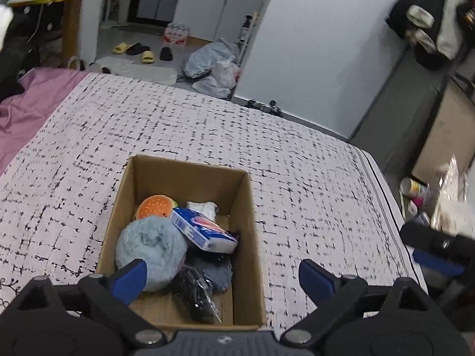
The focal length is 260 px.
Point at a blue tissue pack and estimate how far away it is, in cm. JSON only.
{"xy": [203, 229], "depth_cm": 26.4}
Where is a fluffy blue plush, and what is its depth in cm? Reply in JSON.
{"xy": [150, 246], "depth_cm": 26.3}
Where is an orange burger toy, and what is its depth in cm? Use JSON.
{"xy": [155, 207], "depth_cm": 32.8}
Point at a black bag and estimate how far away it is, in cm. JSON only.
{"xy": [196, 298], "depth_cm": 24.2}
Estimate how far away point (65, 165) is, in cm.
36.4
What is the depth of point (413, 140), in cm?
68.6
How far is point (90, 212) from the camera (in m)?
0.334
